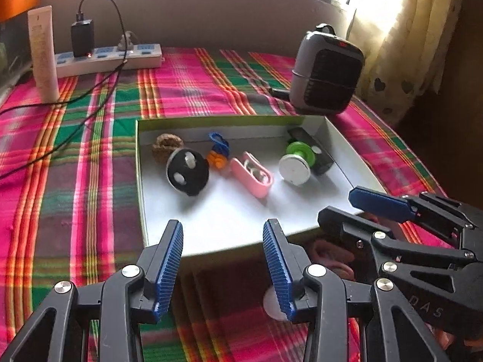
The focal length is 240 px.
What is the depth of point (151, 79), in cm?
35.5
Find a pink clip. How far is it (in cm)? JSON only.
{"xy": [255, 177], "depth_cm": 23.0}
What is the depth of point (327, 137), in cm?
29.4
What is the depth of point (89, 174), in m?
0.207
